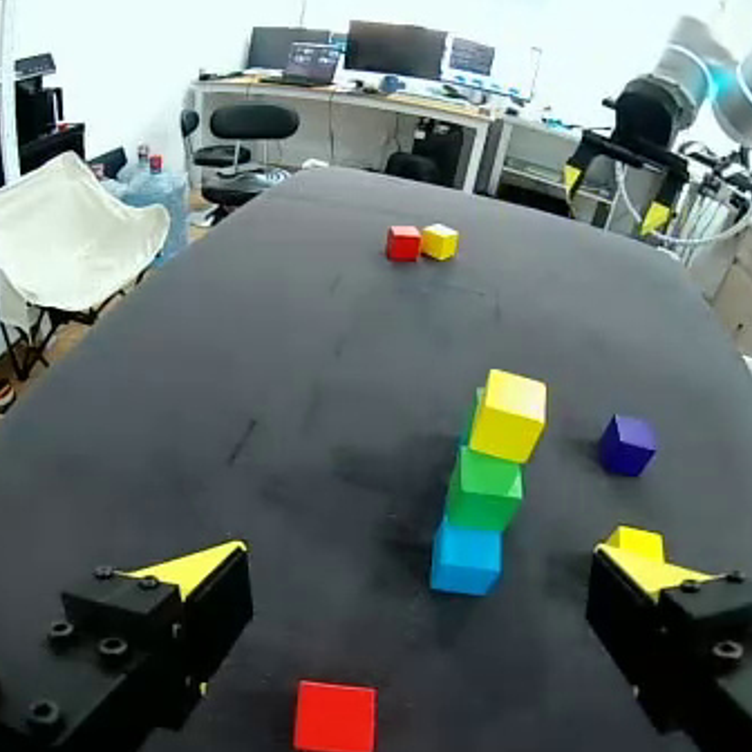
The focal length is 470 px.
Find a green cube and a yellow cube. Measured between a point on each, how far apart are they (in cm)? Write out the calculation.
Green cube: at (482, 497), depth ≈ 21.6 cm
Yellow cube: at (509, 426), depth ≈ 21.9 cm
Offset across the image ≈ 3.6 cm
Depth offset = 21.9 - 21.6 = 0.3 cm
Total distance = sqrt(offset across the image^2 + depth offset^2) = sqrt(3.6^2 + 0.3^2) = 3.6 cm
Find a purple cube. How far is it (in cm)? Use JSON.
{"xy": [627, 442], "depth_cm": 30.5}
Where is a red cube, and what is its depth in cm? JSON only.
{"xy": [334, 715], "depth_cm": 14.9}
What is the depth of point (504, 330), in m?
0.45
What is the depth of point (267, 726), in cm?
16.1
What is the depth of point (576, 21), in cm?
223.6
